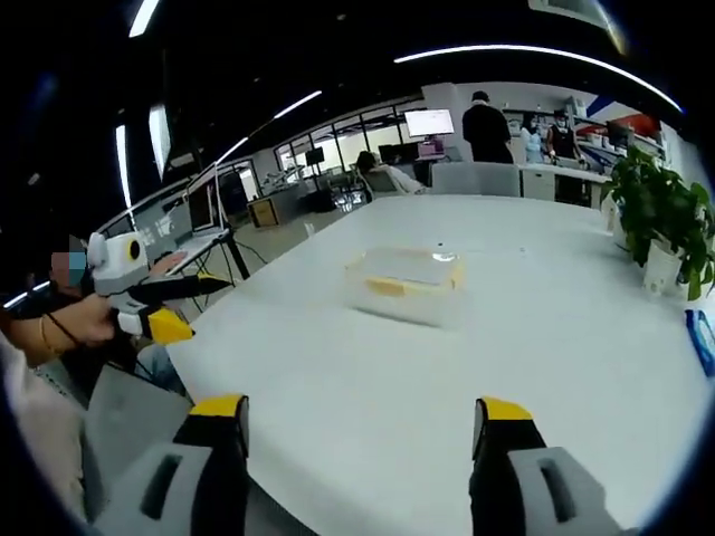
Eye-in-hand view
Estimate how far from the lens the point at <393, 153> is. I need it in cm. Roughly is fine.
Estimated at 448 centimeters.

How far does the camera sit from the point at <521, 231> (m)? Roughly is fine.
It's about 0.54 meters away.

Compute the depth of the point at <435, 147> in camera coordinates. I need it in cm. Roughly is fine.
Roughly 253 centimeters from the viewpoint.

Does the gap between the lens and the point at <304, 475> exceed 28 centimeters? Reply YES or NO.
NO.

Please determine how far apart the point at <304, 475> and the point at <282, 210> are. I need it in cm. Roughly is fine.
My estimate is 498 centimeters.

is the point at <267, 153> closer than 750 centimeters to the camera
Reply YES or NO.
YES.

